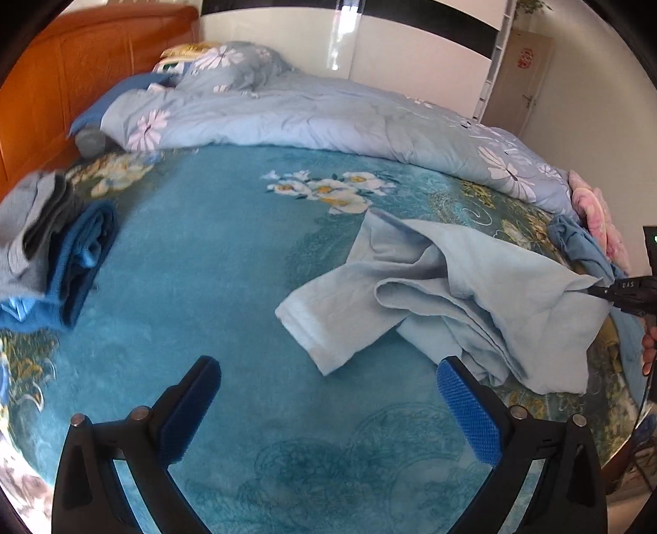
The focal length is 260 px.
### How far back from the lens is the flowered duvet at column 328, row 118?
0.518 m

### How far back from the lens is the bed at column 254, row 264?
0.284 m

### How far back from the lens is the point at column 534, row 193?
0.516 m

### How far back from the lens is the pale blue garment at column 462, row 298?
0.208 m

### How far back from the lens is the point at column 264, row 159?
0.471 m

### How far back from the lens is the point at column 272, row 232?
0.325 m

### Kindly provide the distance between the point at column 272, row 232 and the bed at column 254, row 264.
0.060 m

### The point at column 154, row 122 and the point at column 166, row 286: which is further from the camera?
the point at column 154, row 122

